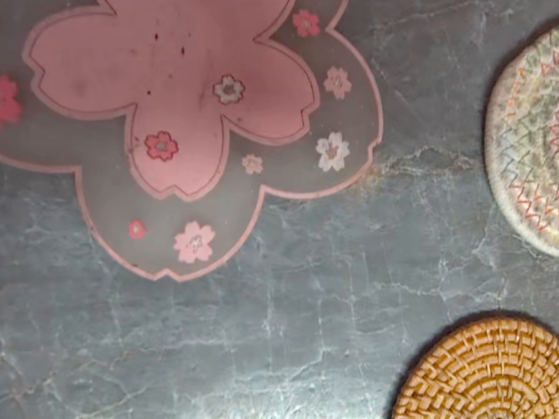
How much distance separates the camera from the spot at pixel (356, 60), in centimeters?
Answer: about 18.0 cm
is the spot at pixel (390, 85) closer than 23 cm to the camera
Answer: yes
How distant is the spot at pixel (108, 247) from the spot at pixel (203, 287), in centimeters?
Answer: about 3.6 cm
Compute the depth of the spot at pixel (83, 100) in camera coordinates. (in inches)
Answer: about 6.9 in
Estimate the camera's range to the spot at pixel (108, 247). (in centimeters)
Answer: about 17.7 cm
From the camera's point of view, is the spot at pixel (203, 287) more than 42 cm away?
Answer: no
